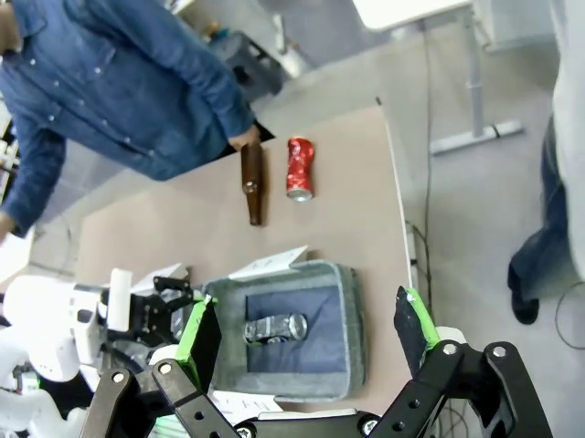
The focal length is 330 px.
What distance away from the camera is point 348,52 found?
1.918 meters

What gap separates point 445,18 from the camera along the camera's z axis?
5.241 feet

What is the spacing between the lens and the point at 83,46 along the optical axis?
52.2cm

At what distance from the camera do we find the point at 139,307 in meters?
0.439

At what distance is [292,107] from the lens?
6.671 feet

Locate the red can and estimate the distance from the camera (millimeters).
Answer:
(299,167), 664 millimeters

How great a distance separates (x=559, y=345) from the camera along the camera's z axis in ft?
3.125

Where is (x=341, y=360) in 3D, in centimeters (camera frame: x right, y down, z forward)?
(8.4, 23.6, 54.8)

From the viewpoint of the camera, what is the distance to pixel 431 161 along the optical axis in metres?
1.453

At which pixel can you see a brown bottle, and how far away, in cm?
(252, 182), 71.0 cm

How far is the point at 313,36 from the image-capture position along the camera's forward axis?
213.7 cm

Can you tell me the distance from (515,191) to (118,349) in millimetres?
1503

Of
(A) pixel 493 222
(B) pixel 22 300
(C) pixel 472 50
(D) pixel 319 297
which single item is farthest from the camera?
(A) pixel 493 222

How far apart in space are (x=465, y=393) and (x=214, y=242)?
72.9cm

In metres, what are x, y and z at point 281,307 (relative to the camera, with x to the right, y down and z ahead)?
(-0.023, 0.156, 0.633)

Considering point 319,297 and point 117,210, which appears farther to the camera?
point 117,210

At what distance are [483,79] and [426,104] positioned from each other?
35.9cm

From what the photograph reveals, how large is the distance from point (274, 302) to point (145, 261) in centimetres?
46.7

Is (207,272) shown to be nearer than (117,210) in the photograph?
Yes
